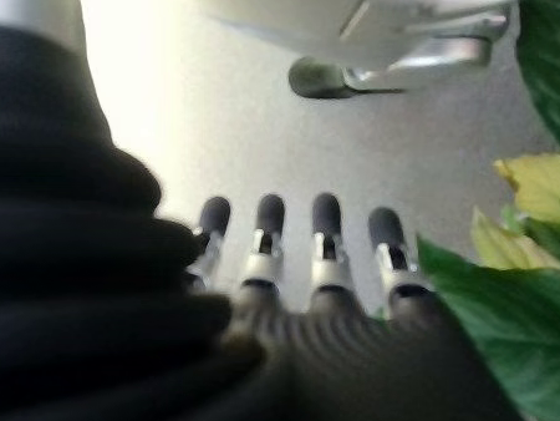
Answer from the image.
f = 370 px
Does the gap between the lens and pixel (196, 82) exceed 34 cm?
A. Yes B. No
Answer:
A.
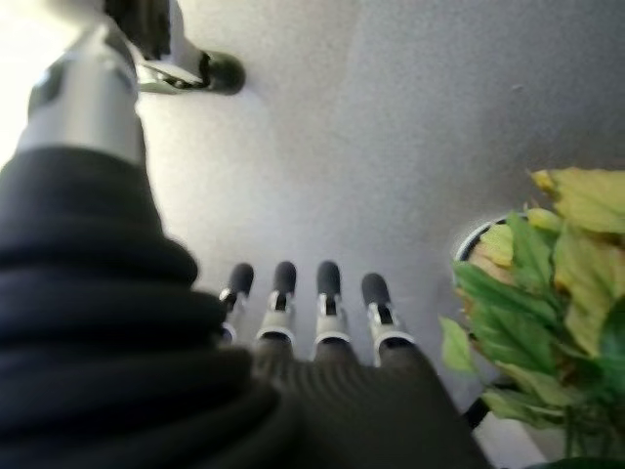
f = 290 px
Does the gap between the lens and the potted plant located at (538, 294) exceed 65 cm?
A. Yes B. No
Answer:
B.
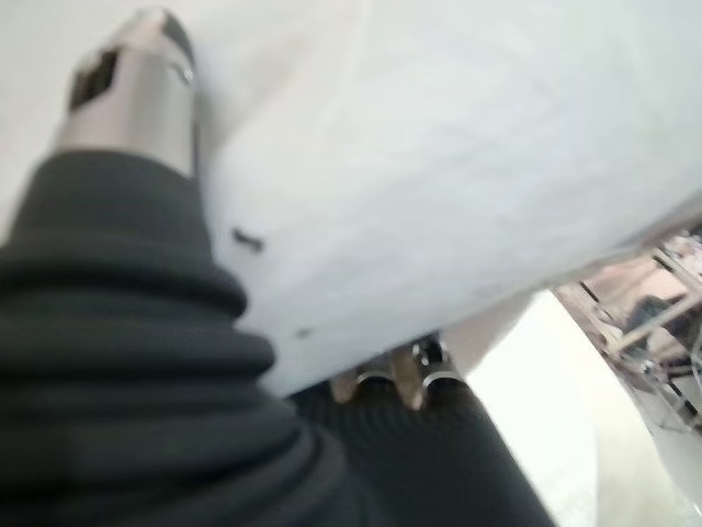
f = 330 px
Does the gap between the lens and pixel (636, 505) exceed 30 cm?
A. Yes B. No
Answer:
A.
